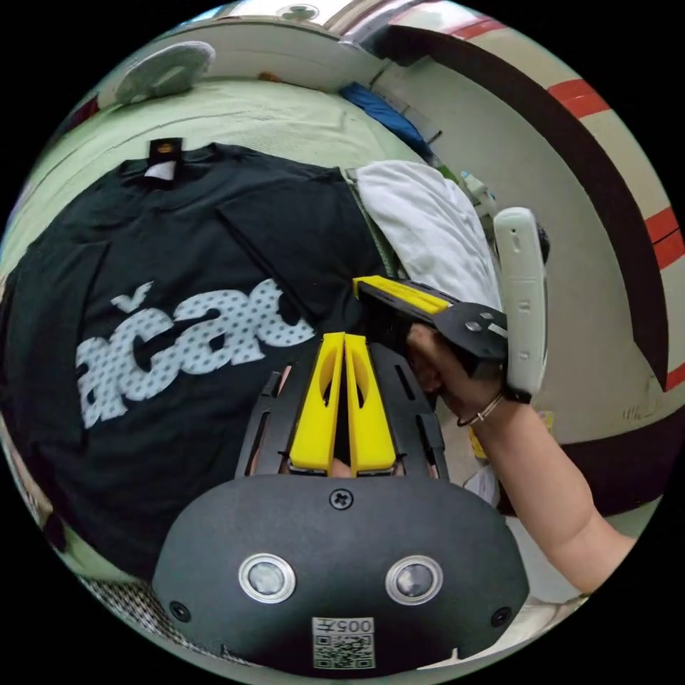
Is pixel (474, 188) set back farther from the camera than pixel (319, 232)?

yes

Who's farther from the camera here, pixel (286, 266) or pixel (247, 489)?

The more distant is pixel (286, 266).

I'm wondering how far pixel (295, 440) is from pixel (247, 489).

~2.5 cm

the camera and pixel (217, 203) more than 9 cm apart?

yes

